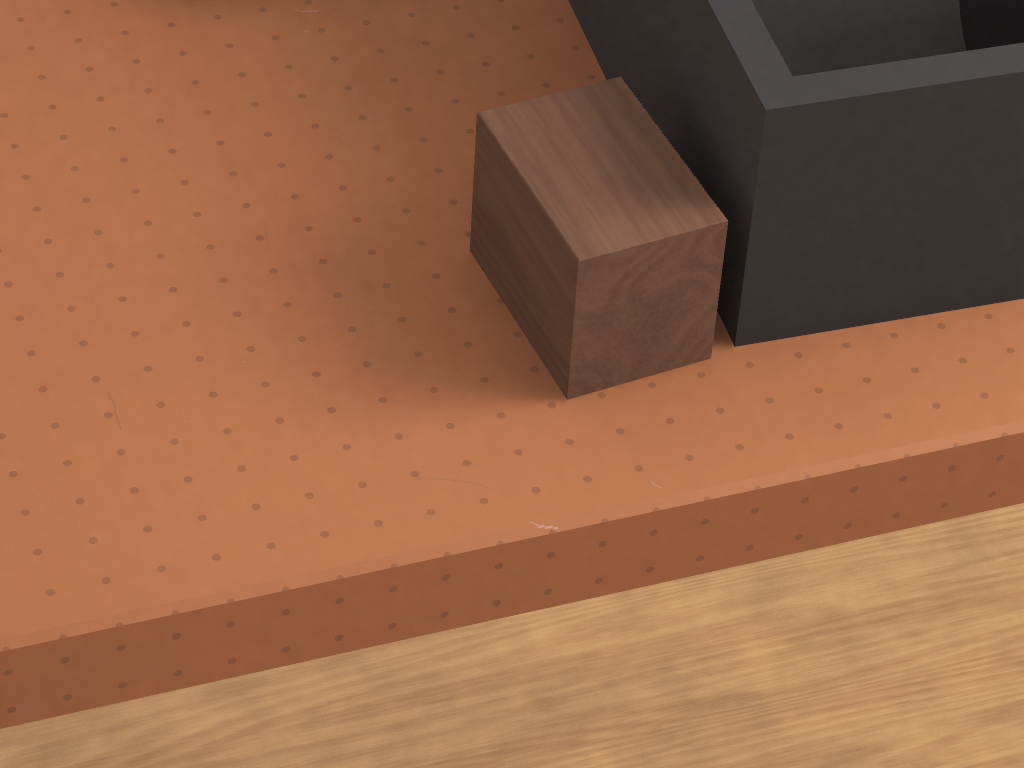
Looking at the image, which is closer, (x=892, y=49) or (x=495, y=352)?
(x=495, y=352)

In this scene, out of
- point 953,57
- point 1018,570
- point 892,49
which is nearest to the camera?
point 953,57

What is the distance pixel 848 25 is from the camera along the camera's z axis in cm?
88.2

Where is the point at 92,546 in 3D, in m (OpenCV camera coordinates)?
(-0.095, 0.037, 0.735)

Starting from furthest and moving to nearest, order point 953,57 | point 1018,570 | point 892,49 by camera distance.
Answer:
point 1018,570
point 892,49
point 953,57

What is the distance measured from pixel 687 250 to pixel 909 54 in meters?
0.14

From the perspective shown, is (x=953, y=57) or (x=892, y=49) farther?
(x=892, y=49)

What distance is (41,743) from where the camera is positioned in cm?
188.3

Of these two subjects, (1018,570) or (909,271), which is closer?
(909,271)

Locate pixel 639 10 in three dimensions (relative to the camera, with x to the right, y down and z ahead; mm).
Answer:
(33, -95, 825)

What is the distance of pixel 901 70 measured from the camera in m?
0.75

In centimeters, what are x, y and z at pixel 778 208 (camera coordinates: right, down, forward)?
(6.3, -4.1, 76.4)

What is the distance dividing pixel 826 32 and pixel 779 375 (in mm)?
134

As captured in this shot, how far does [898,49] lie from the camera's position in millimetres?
876

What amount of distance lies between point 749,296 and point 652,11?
83mm

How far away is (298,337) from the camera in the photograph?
0.79 metres

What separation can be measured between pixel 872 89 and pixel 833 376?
0.08 m

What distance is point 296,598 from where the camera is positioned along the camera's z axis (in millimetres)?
734

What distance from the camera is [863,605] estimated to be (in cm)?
199.1

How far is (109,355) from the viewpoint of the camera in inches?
30.72

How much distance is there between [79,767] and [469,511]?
3.820 ft

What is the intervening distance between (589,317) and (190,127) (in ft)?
0.46

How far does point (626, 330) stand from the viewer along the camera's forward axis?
0.77 meters
